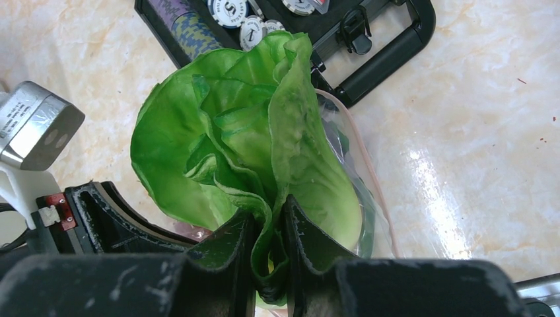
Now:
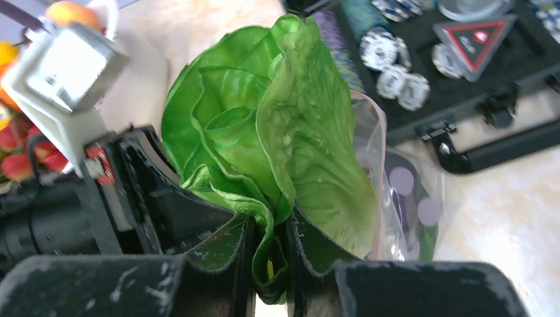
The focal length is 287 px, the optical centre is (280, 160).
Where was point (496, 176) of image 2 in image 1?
[374, 100]
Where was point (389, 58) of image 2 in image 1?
[241, 11]
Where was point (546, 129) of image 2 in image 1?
[399, 43]
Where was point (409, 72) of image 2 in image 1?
[263, 20]
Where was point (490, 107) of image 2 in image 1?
[349, 36]
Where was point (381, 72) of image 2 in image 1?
[239, 29]
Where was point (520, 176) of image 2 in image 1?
[392, 93]
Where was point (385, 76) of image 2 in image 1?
[243, 32]
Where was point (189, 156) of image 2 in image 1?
moved
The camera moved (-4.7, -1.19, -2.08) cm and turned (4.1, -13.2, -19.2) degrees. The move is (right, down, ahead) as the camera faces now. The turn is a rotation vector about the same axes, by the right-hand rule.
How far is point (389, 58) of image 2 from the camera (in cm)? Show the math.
In image 1: (241, 11)
Lens distortion: small
Without the rotation = (241, 11) rotated by (-4.1, 13.2, 19.2) degrees = (353, 40)
Parallax in x = 353 − 389 = -36 px
Pixels from centre = 353 − 280 = 73 px
Depth = (focal length × move right − pixels from centre × move ahead) / parallax = (287 × (-4.7) − 73 × (-2.08)) / (-36) = (-1348.9 − (-151.84)) / (-36) = -1197.06 / (-36) = 33.3 cm
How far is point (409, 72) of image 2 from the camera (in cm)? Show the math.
In image 1: (263, 20)
Lens distortion: small
Without the rotation = (263, 20) rotated by (-4.1, 13.2, 19.2) degrees = (372, 54)
Parallax in x = 372 − 409 = -37 px
Pixels from centre = 372 − 280 = 92 px
Depth = (focal length × move right − pixels from centre × move ahead) / parallax = (287 × (-4.7) − 92 × (-2.08)) / (-37) = (-1348.9 − (-191.36)) / (-37) = -1157.54 / (-37) = 31.3 cm
